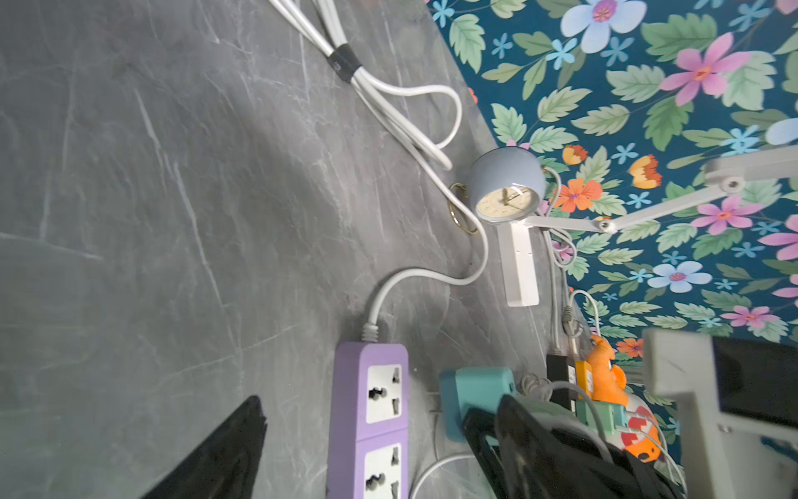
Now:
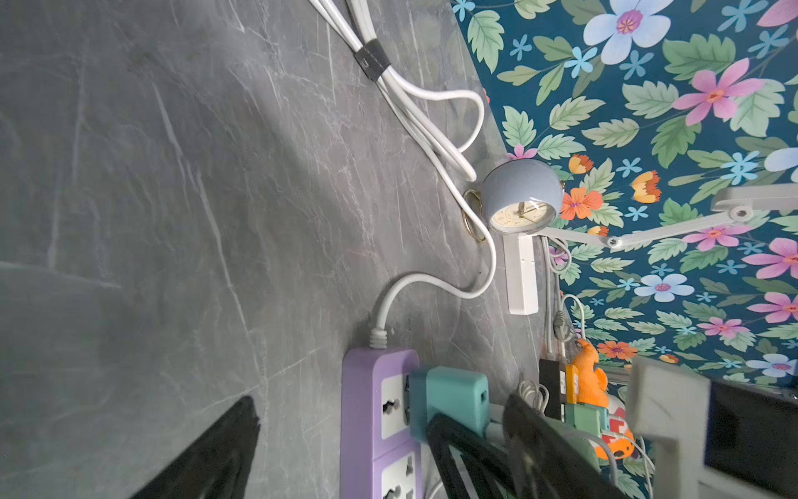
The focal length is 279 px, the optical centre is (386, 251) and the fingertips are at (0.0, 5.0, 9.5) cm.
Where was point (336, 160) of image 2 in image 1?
[311, 154]
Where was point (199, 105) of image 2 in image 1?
[177, 105]
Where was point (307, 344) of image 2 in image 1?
[282, 321]
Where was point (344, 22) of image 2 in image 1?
[314, 29]
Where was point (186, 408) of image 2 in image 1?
[162, 371]
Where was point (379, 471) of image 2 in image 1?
[363, 453]
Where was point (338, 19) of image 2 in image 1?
[307, 27]
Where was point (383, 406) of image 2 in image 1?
[369, 392]
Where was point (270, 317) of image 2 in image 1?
[245, 293]
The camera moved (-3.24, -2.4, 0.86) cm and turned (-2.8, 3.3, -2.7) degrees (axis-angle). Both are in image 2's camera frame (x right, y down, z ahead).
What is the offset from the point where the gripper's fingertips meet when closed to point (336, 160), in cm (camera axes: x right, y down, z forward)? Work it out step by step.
Same point in image 1: (311, 154)
Lens distortion: small
Corrected for the turn = (311, 154) rotated by (2.8, -3.3, 2.7) degrees = (297, 133)
Disparity in x = 297 − 336 = -39 px
Pixels from centre = 297 − 386 = -89 px
Depth = (focal length × move right − pixels from centre × move ahead) / disparity = (279 × (-3.24) − (-89) × 0.86) / (-39) = (-903.96 − (-76.54)) / (-39) = -827.42 / (-39) = 21.2 cm
Right of the camera ≈ -3.7 cm
Down from the camera ≈ -6.4 cm
From the fingertips = (right, down, depth) − fingertips = (-3.7, -6.4, 21.2) − (0.0, 5.0, 9.5) = (-3.7, -11.4, 11.7) cm
Between the fingers? no
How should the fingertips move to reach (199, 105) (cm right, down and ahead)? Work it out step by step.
Same point in image 1: (177, 105)
Lens distortion: small
Corrected for the turn = (177, 105) rotated by (2.8, -3.3, 2.7) degrees = (152, 69)
Disparity in x = 152 − 199 = -47 px
Pixels from centre = 152 − 386 = -234 px
Depth = (focal length × move right − pixels from centre × move ahead) / disparity = (279 × (-3.24) − (-234) × 0.86) / (-47) = (-903.96 − (-201.24)) / (-47) = -702.72 / (-47) = 15.0 cm
Right of the camera ≈ -10.0 cm
Down from the camera ≈ -7.4 cm
From the fingertips = (right, down, depth) − fingertips = (-10.0, -7.4, 15.0) − (0.0, 5.0, 9.5) = (-10.0, -12.4, 5.5) cm
Between the fingers? no
